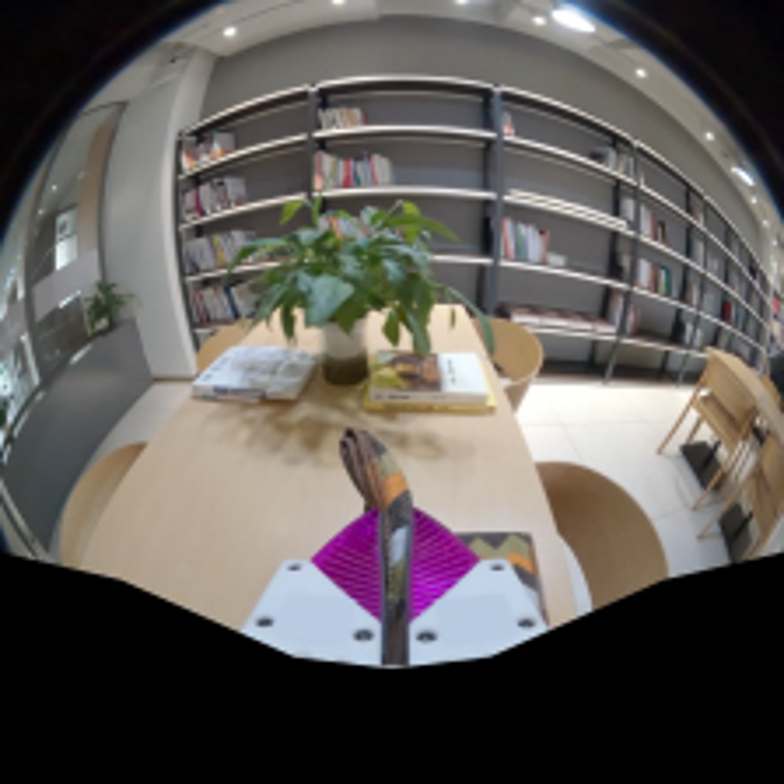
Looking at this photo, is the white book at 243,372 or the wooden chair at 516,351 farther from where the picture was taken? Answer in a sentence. It would be the wooden chair.
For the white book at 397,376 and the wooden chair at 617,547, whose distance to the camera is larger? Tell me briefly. Probably the white book.
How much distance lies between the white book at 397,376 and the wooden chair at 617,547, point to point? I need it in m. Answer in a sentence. They're about 0.50 m apart.
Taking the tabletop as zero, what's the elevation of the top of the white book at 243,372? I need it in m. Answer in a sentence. Its top is 0.04 m up.
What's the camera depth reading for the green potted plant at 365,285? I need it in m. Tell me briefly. About 0.36 m.
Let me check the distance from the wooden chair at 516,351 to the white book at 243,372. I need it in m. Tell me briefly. About 0.78 m, straight-line.
